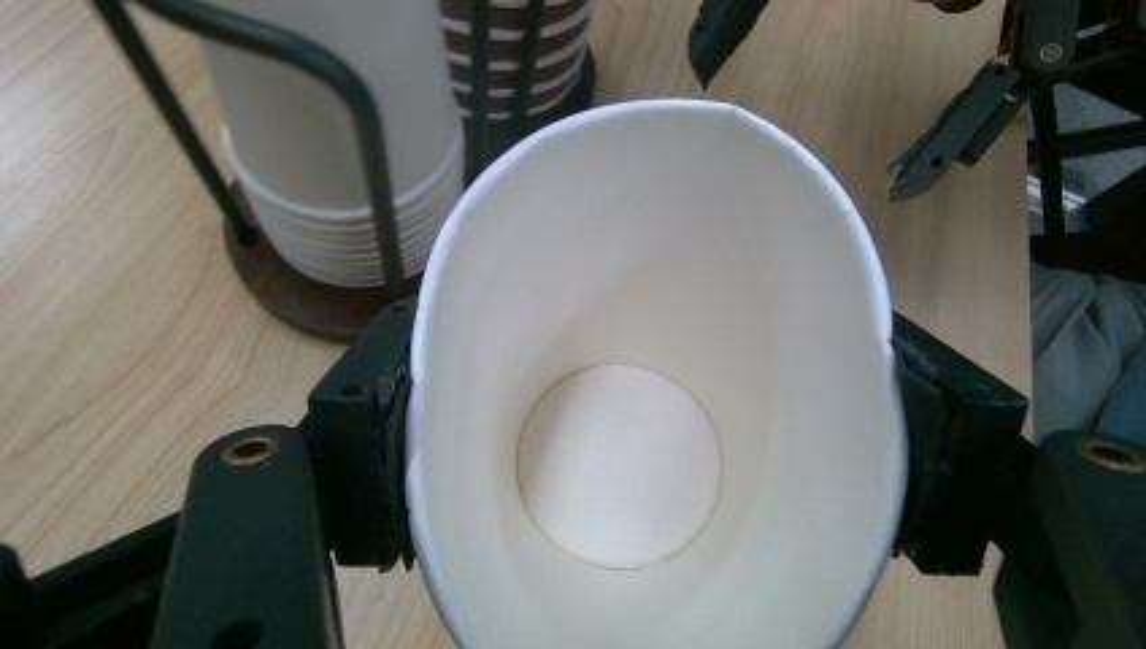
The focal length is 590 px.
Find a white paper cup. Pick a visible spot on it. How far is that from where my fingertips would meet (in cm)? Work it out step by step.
Where the fingertips would meet: pixel (626, 357), depth ≈ 11.2 cm
White paper cup: pixel (655, 442), depth ≈ 14.0 cm
Ahead = object depth − fingertip depth = 14.0 − 11.2 = 2.8 cm
Right of the fingertips ≈ 1.0 cm
Down from the fingertips ≈ 2.2 cm
Total distance = √(ahead² + right² + down²) = √(2.8² + 1.0² + 2.2²) = 3.7 cm
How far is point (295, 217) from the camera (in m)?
0.18
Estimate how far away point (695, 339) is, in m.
0.13
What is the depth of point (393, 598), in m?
0.18
